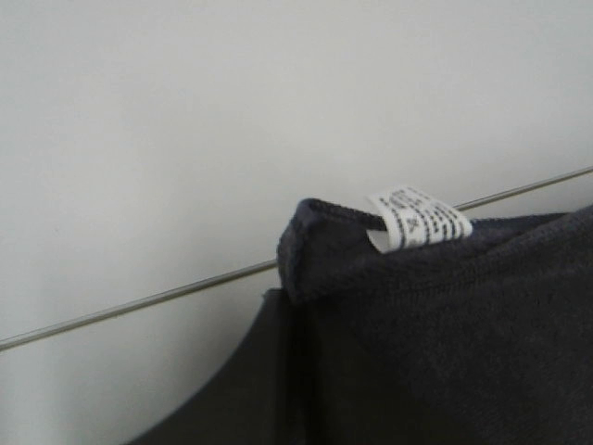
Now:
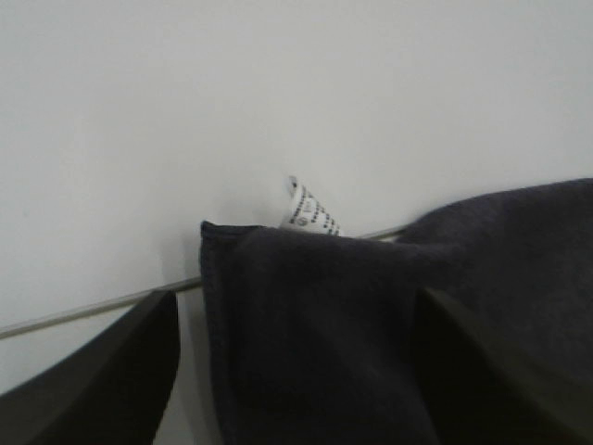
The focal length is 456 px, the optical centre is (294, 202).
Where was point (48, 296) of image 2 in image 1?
[85, 296]
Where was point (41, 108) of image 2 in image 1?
[68, 131]
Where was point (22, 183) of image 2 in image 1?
[57, 198]
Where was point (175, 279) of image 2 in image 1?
[192, 278]
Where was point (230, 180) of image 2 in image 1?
[237, 188]
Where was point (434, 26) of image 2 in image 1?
[421, 34]
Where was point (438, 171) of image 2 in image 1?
[425, 172]
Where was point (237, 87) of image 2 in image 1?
[241, 102]
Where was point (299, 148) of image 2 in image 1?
[298, 157]
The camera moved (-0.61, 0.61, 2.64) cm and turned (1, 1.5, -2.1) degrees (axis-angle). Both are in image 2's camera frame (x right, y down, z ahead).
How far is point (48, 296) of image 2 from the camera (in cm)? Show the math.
Match in image 1: (85, 296)
Lens distortion: small
Corrected for the turn = (85, 296) rotated by (-1, -1.5, 2.1) degrees = (66, 297)
Disparity in x = 66 - 48 = 18 px
Pixels from centre = 66 - 294 = -228 px
Depth = (focal length * move right - pixels from centre * move ahead) / disparity = (456 * (-0.61) - (-228) * 2.64) / 18 = (-278.16 - (-601.92)) / 18 = 323.76 / 18 = 18.0 cm
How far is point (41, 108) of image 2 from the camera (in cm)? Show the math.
Match in image 1: (68, 131)
Lens distortion: small
Corrected for the turn = (68, 131) rotated by (-1, -1.5, 2.1) degrees = (56, 130)
Disparity in y = 130 - 108 = 22 px
Pixels from centre = 130 - 202 = -72 px
Depth = (focal length * move down - pixels from centre * move ahead) / disparity = (456 * 0.61 - (-72) * 2.64) / 22 = (278.16 - (-190.08)) / 22 = 468.24 / 22 = 21.3 cm
